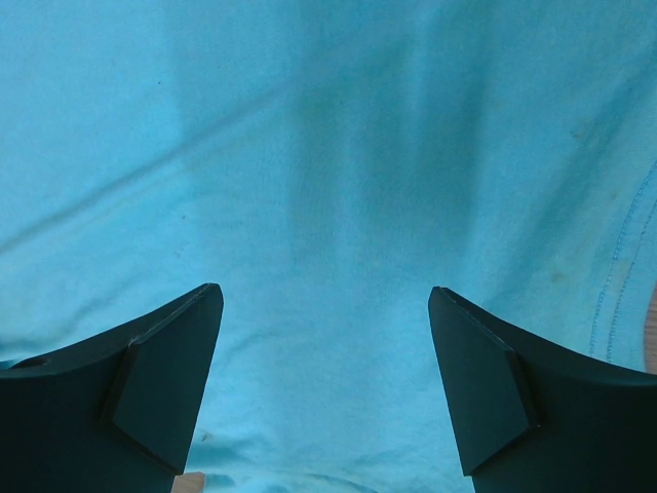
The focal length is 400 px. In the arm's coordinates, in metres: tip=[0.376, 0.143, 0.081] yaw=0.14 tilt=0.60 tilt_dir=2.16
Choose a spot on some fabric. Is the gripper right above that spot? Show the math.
Fabric: at (332, 159)
Going straight down, the gripper lands at: (359, 241)
Error right in the image ≈ -0.014 m
Error up in the image ≈ 0.041 m
Image right, in the arm's axes = (cos(yaw), sin(yaw)) = (cos(0.14), sin(0.14)) = (0.990, 0.140)
Image up, in the arm's axes = (-sin(yaw), cos(yaw)) = (-0.140, 0.990)
Move = error right × image right + error up × image up = -0.014 × (0.990, 0.140) + 0.041 × (-0.140, 0.990) = (-0.020, 0.039) m
Target = tip + move = (0.376, 0.143) + (-0.020, 0.039) = (0.356, 0.182) m
Length of the move = √((-0.020)² + 0.039²) = 0.044 m
Lined up (within 0.02 m)? 0.044 ≥ 0.02, so no
